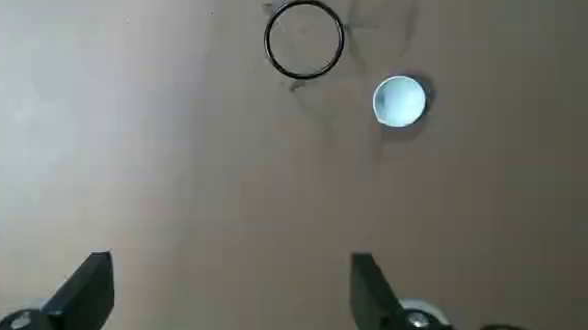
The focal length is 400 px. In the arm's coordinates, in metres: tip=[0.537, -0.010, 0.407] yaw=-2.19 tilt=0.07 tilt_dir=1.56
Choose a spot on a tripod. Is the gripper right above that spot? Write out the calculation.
Tripod: pixel (304, 40)
Going straight down, the gripper lands at: (268, 111)
Offset right in the image ≈ 0.048 m
Offset up in the image ≈ 0.094 m
Image right, in the arm's axes = (cos(yaw), sin(yaw)) = (cos(-2.19), sin(-2.19)) = (-0.580, -0.814)
Image up, in the arm's axes = (-sin(yaw), cos(yaw)) = (0.814, -0.580)
Move = offset right × image right + offset up × image up = 0.048 × (-0.580, -0.814) + 0.094 × (0.814, -0.580) = (0.049, -0.094) m
Target = tip + move = (0.537, -0.010) + (0.049, -0.094) = (0.586, -0.104) m
Distance to move = √(0.049² + (-0.094)²) = 0.106 m
Lined up (within 0.02 m)? 0.106 ≥ 0.02, so no
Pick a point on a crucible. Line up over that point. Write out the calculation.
Crucible: pixel (399, 99)
Going straight down, the gripper lands at: (268, 111)
Offset right in the image ≈ 0.173 m
Offset up in the image ≈ 0.018 m
Image right, in the arm's axes = (cos(yaw), sin(yaw)) = (cos(-2.19), sin(-2.19)) = (-0.580, -0.814)
Image up, in the arm's axes = (-sin(yaw), cos(yaw)) = (0.814, -0.580)
Move = offset right × image right + offset up × image up = 0.173 × (-0.580, -0.814) + 0.018 × (0.814, -0.580) = (-0.086, -0.151) m
Target = tip + move = (0.537, -0.010) + (-0.086, -0.151) = (0.451, -0.161) m
Distance to move = √((-0.086)² + (-0.151)²) = 0.174 m
Lined up to begin with (within 0.02 m)? 0.174 ≥ 0.02, so no
